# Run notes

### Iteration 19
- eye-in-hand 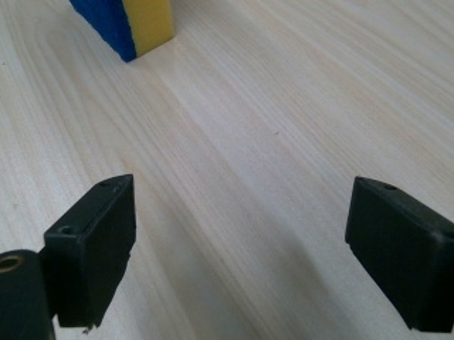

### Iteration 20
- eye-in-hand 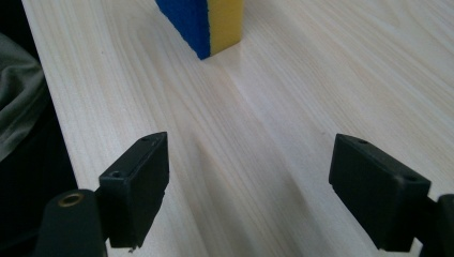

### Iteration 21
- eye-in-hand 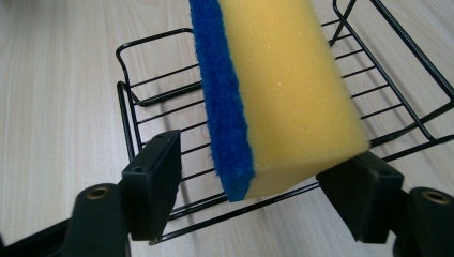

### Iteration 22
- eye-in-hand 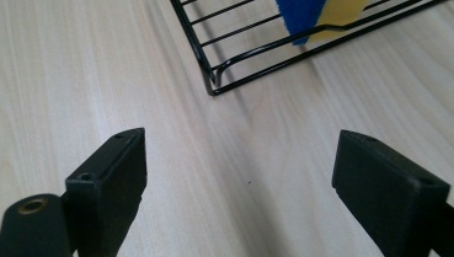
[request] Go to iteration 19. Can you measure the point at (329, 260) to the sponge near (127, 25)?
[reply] 145 millimeters
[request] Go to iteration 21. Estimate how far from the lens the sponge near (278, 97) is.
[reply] 56 millimeters
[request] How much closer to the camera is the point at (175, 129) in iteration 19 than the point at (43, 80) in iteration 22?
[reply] 47 millimeters
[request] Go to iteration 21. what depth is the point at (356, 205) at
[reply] 74 millimeters
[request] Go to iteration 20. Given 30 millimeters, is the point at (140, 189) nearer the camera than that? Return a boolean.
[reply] false
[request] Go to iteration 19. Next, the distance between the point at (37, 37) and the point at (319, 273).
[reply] 200 millimeters
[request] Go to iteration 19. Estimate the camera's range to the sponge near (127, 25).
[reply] 152 millimeters
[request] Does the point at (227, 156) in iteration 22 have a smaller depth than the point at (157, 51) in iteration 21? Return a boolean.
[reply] true
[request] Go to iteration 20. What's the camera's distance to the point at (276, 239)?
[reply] 117 millimeters
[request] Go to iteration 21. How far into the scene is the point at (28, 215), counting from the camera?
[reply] 193 millimeters
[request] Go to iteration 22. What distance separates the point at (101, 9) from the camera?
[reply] 219 millimeters
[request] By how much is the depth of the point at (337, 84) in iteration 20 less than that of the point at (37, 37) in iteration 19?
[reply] 25 millimeters
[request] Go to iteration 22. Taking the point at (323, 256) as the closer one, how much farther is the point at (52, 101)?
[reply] 41 millimeters
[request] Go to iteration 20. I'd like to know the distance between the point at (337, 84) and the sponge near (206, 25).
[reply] 92 millimeters
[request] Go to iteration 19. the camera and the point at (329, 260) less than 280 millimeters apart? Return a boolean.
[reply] true
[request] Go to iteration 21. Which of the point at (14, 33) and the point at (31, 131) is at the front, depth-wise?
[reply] the point at (31, 131)
